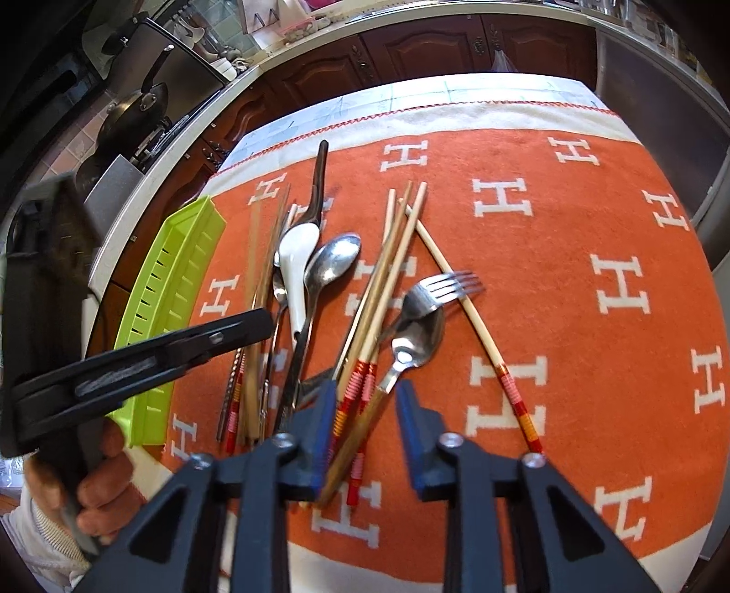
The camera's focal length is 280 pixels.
Estimate the distance between the camera and the surface at (362, 303). Use centimeters.
18.4
Depth estimate for the surface at (437, 471), please. Use centimeters.
6.5
How far is the surface at (349, 355) to the surface at (437, 471) (centimeters)?
10.8
